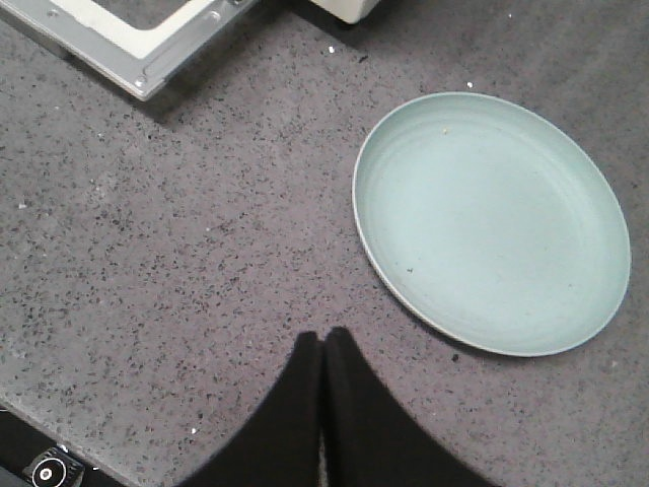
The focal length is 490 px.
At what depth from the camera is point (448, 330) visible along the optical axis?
303 mm

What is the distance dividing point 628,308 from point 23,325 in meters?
0.394

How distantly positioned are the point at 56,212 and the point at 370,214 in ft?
0.647

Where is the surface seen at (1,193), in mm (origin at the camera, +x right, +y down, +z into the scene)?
(-194, -24, 298)

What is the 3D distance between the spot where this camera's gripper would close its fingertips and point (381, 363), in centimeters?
19.8

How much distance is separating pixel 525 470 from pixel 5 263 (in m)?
0.324

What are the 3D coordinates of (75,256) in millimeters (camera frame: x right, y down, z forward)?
(-148, 13, 292)

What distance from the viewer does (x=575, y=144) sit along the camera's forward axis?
38.7 cm

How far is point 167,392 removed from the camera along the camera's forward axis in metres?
0.272

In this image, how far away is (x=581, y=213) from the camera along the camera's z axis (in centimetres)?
38.1

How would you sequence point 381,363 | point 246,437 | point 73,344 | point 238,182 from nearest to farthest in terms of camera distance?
point 246,437 → point 73,344 → point 381,363 → point 238,182

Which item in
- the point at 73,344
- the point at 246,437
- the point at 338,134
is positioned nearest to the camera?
the point at 246,437

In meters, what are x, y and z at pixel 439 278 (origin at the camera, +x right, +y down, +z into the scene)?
(0.075, 0.031, 0.337)

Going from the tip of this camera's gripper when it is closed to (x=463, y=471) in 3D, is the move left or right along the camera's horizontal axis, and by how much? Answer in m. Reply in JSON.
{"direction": "right", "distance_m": 0.017}

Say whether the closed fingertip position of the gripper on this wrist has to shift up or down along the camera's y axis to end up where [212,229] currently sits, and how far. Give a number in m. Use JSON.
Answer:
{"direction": "up", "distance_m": 0.034}

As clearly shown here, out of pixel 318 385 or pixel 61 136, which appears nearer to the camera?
pixel 318 385

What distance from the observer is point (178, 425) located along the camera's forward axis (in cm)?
26.6

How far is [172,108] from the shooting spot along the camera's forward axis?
35.2 cm

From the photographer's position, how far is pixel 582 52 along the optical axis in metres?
0.487

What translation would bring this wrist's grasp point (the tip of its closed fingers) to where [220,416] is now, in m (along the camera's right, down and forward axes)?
(-0.060, 0.068, 0.156)

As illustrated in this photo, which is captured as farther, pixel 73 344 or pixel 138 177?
pixel 138 177

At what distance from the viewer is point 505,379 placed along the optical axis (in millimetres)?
320

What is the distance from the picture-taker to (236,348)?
29.0 centimetres

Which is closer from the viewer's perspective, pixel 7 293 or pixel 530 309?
pixel 7 293

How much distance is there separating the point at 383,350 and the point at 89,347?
0.169m
